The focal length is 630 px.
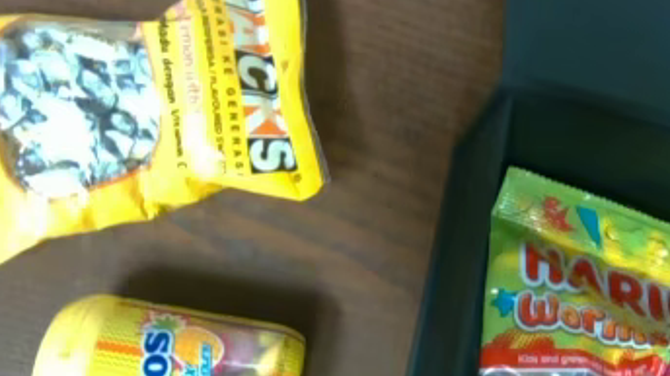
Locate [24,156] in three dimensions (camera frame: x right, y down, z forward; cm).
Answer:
(-12.6, -1.2, 27.0)

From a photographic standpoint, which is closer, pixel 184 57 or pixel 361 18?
pixel 184 57

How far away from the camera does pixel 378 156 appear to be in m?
0.30

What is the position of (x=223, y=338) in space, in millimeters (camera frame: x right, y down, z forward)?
(-41, 55, 232)

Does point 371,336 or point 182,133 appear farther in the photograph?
point 371,336

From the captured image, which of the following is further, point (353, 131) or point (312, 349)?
point (353, 131)

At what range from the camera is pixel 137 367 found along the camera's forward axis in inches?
8.72

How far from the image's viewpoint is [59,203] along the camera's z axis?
26.8cm

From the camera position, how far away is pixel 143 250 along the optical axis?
0.29 meters

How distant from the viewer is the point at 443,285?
0.843 feet

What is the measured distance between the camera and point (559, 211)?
28.0 cm

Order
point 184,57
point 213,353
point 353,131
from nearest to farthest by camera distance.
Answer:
point 213,353
point 184,57
point 353,131

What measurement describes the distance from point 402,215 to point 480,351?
0.237 feet

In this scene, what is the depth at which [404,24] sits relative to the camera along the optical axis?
0.32m

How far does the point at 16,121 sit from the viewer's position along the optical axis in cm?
27.2

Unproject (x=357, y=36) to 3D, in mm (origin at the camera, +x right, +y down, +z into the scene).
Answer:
(12, -73, 314)

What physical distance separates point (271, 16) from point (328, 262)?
0.11 meters

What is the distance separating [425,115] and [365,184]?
0.147 ft

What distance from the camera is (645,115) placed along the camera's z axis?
0.735 feet

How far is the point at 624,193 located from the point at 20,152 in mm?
265

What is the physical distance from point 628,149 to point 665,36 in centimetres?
4.9

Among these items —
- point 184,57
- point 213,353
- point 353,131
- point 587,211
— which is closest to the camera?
point 213,353

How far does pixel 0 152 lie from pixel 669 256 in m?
0.29
